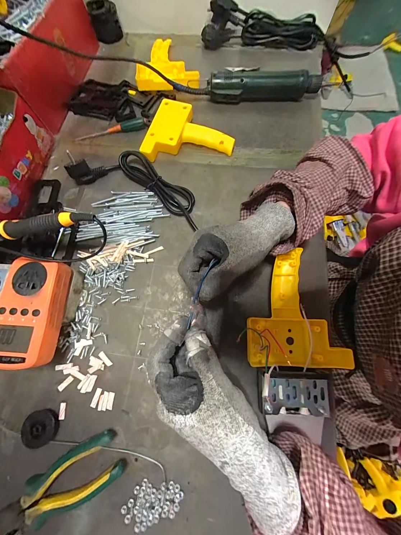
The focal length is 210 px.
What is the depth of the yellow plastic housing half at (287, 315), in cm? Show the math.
Edges: (300, 247), (301, 368)
Real size parallel to the image plane ≈ 16.4 cm
Size in the image = √((301 − 300)² + (368 − 247)²) = 121 px
Depth = focal length × real size / size in the image = 210 × 16.4 / 121 = 28.5 cm
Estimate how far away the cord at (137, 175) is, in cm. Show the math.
Edges: (70, 159), (192, 208)
Real size parallel to the image plane ≈ 22.0 cm
Size in the image = √((192 − 70)² + (208 − 159)²) = 131 px
Depth = focal length × real size / size in the image = 210 × 22.0 / 131 = 35.3 cm
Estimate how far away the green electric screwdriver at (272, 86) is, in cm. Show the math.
Edges: (208, 88), (324, 86)
Real size parallel to the image plane ≈ 22.9 cm
Size in the image = √((324 − 208)² + (88 − 86)²) = 116 px
Depth = focal length × real size / size in the image = 210 × 22.9 / 116 = 41.5 cm
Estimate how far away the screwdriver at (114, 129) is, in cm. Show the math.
Edges: (75, 138), (148, 126)
Real size parallel to the image plane ≈ 14.2 cm
Size in the image = √((148 − 75)² + (138 − 126)²) = 74 px
Depth = focal length × real size / size in the image = 210 × 14.2 / 74 = 40.3 cm
